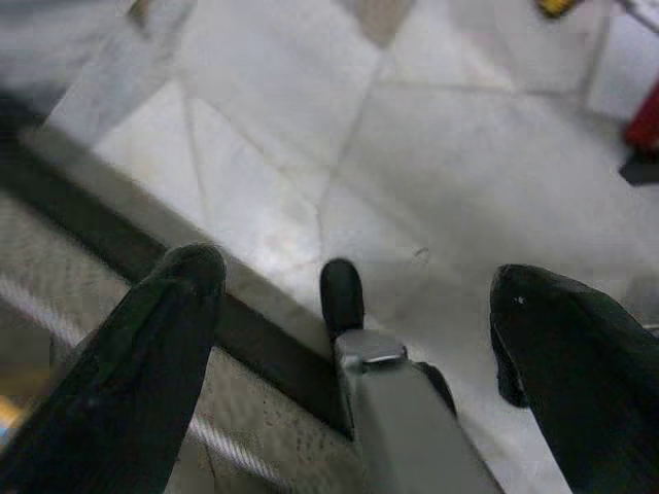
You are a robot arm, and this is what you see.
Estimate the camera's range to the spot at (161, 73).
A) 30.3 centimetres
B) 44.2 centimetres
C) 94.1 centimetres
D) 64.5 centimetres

D

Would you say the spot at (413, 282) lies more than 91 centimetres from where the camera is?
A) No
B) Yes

A

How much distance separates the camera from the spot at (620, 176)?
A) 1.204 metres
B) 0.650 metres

B

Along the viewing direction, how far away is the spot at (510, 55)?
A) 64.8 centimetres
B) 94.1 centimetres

A

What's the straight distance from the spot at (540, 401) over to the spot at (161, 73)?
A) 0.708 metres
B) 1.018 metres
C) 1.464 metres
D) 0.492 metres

A

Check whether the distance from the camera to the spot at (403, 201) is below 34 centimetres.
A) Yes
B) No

B

